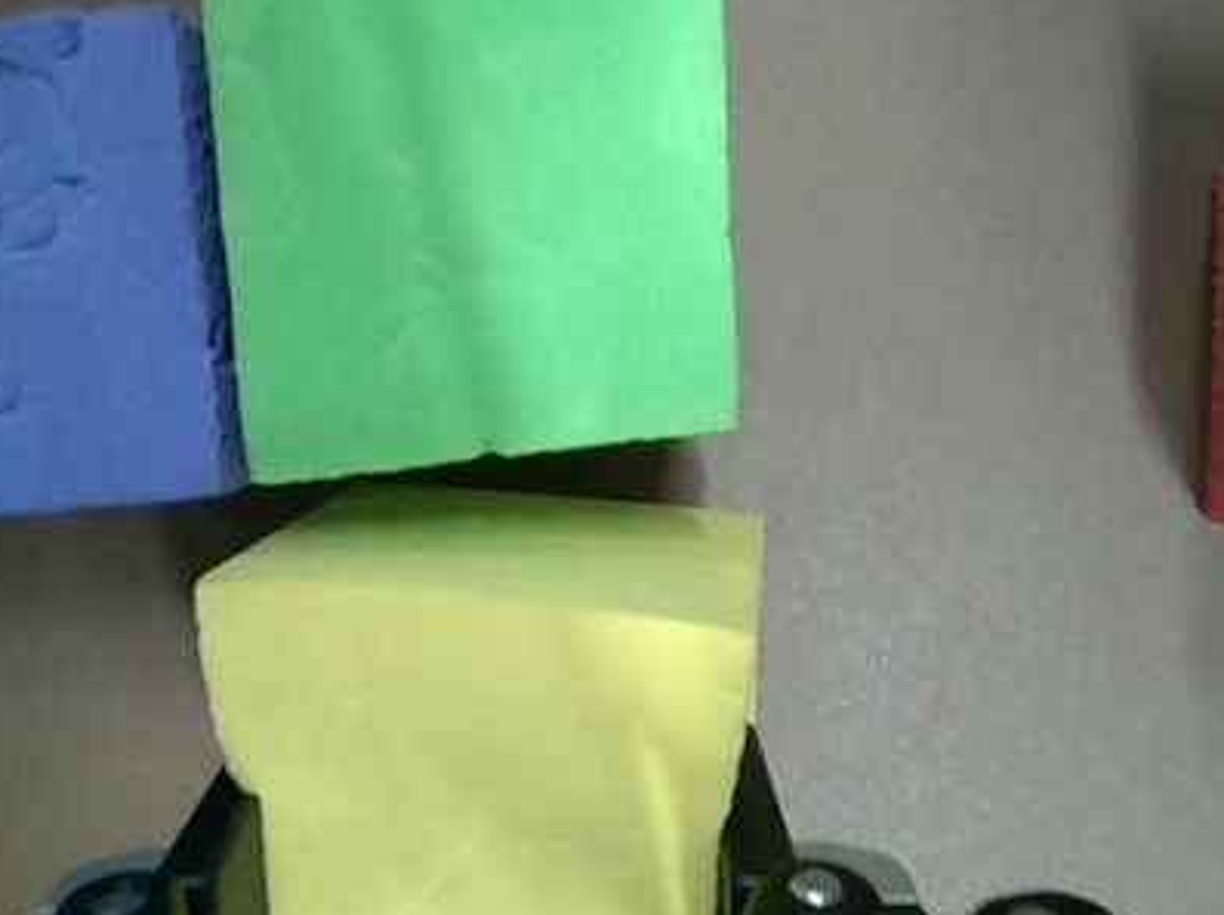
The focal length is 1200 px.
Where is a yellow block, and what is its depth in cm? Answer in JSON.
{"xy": [485, 697], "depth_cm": 13.4}
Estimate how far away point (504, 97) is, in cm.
14.1
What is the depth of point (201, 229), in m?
0.143
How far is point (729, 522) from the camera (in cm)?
18.3
